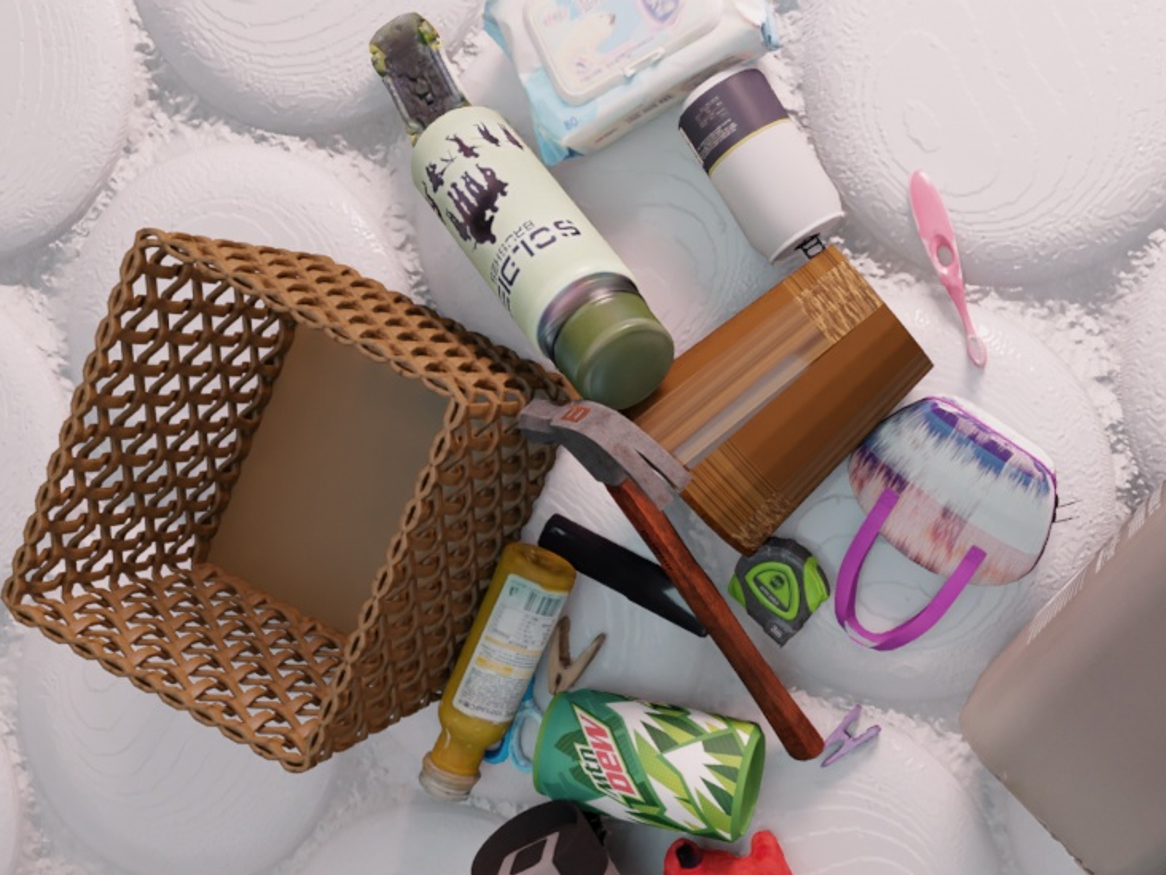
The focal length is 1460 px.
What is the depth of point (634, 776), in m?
0.95
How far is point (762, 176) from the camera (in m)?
0.90
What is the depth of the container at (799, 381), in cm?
92.7
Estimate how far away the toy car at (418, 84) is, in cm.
98.5
